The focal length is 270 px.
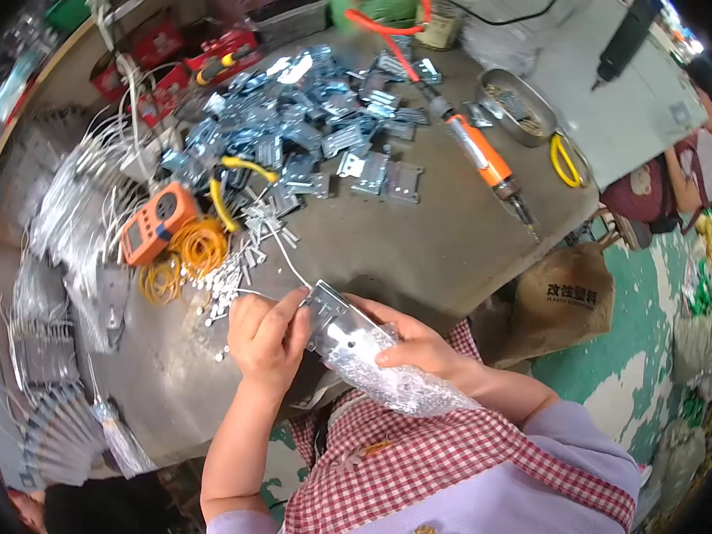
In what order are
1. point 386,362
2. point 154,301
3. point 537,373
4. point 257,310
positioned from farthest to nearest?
point 537,373 → point 154,301 → point 386,362 → point 257,310

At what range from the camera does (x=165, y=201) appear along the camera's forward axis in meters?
0.294

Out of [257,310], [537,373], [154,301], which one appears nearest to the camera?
[257,310]

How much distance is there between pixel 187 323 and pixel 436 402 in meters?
0.338

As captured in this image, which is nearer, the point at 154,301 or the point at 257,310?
the point at 257,310

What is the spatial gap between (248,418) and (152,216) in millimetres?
286

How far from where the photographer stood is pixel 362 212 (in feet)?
1.153

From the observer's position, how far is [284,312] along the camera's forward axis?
21.7 centimetres

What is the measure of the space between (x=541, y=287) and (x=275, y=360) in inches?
43.50

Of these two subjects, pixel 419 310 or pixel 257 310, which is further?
pixel 419 310

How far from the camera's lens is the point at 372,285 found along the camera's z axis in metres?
0.338

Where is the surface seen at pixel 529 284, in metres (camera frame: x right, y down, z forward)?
(0.737, 0.074, 0.984)

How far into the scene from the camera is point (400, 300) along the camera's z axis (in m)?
0.336

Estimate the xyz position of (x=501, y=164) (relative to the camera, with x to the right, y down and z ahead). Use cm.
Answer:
(20.6, -14.4, 32.7)

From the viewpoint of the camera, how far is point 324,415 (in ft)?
1.302

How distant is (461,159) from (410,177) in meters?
0.092

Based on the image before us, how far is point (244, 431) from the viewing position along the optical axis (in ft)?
0.764

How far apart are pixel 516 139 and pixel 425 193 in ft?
0.668

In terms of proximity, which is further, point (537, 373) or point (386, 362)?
point (537, 373)

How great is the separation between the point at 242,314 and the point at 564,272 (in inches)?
47.48

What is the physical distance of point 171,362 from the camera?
1.030 ft

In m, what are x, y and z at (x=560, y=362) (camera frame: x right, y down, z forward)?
(1.018, 0.470, 1.005)

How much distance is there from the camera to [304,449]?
392 mm
